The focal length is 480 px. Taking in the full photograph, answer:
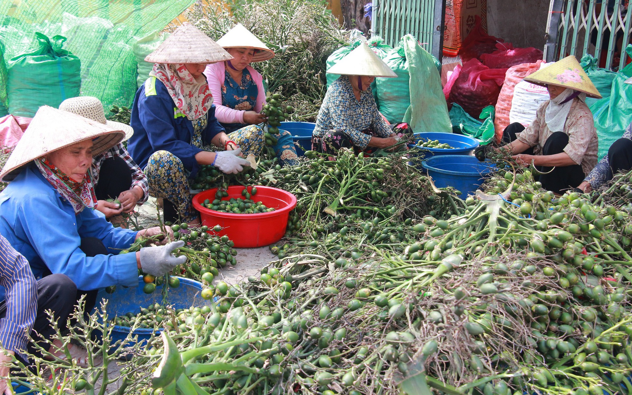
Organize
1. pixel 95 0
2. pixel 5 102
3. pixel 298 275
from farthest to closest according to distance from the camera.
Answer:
1. pixel 95 0
2. pixel 5 102
3. pixel 298 275

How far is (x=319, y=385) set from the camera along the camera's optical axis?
1219mm

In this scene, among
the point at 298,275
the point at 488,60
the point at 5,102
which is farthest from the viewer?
the point at 488,60

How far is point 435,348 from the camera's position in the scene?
111 cm

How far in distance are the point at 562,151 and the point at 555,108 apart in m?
0.32

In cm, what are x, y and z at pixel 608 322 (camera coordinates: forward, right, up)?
(149, 91, -39)

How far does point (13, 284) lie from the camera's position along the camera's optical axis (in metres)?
1.67

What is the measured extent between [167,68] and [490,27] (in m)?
6.24

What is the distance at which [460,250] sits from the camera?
61.2 inches

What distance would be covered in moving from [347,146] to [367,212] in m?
0.90

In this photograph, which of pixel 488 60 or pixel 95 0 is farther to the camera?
pixel 488 60

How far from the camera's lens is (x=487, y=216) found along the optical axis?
5.52 feet

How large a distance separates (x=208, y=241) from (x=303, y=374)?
1467 millimetres

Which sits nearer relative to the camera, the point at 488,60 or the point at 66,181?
the point at 66,181

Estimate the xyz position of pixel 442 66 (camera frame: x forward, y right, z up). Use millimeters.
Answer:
(6840, 1798, 1865)

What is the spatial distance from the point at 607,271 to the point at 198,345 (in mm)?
1382

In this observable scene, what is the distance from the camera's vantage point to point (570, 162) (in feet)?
10.9

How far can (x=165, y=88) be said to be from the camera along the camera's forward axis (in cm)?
308

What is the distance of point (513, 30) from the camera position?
24.6ft

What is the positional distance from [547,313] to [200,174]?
2421 millimetres

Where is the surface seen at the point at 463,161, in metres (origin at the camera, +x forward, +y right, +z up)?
(3.92, 1.20, 0.30)

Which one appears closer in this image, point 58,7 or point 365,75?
point 365,75

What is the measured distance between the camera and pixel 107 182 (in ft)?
9.33
